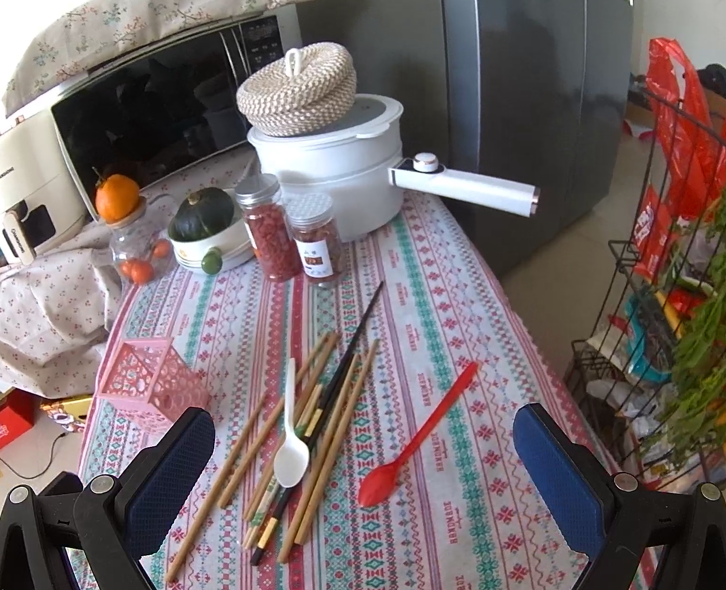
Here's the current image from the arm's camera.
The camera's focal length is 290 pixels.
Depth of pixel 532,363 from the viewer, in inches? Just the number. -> 13.8
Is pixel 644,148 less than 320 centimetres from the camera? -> yes
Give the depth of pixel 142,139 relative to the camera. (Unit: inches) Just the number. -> 19.8
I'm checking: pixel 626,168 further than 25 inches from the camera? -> yes
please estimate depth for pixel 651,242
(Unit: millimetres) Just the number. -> 266
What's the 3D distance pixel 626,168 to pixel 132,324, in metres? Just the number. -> 2.095
